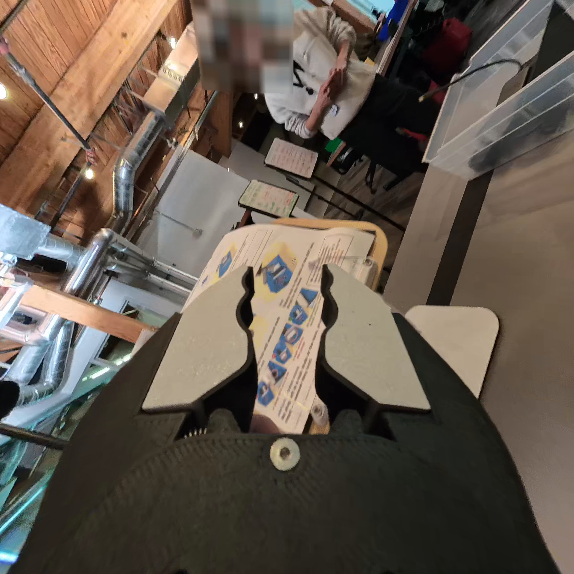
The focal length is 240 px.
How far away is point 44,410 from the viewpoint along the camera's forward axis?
9.151 ft

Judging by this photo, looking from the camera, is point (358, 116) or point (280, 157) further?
point (280, 157)

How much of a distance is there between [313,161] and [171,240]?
3.514 m

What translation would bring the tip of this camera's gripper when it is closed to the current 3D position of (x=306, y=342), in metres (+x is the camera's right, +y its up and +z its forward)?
(0.025, -0.084, 0.176)

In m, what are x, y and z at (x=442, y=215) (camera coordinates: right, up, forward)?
(0.317, 0.146, 0.492)

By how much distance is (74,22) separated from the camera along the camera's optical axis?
2297 mm

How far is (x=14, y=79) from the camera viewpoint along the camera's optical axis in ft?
6.763

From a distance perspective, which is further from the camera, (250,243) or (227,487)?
(250,243)

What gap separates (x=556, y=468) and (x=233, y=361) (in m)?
0.318

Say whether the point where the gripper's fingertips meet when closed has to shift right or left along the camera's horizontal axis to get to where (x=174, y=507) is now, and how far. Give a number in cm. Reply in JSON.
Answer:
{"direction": "left", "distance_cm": 2.0}

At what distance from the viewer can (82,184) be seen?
3250 mm

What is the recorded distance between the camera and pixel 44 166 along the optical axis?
2.313 m

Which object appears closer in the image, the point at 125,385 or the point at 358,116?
the point at 125,385

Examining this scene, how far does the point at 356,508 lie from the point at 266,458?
18mm

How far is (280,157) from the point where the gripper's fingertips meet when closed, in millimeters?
1670

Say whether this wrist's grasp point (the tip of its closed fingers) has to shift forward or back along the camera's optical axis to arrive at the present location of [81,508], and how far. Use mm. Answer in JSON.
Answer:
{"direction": "back", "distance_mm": 98}

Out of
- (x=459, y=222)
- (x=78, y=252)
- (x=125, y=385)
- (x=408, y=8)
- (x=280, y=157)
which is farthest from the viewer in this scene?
(x=78, y=252)

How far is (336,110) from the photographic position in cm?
136.7

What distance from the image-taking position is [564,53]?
13.41 inches

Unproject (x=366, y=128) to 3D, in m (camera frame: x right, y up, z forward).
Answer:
(0.471, 0.934, 1.418)

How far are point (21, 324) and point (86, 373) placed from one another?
160.6cm

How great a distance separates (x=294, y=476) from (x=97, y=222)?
14.697ft

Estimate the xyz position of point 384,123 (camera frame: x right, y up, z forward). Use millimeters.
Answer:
(572, 959, 1417)

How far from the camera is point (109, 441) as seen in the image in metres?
0.054

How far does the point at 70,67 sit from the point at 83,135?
66.3 centimetres

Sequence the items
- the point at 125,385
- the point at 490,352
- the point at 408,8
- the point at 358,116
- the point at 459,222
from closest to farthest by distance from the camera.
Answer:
the point at 125,385
the point at 490,352
the point at 459,222
the point at 358,116
the point at 408,8

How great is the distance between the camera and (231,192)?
461.6 cm
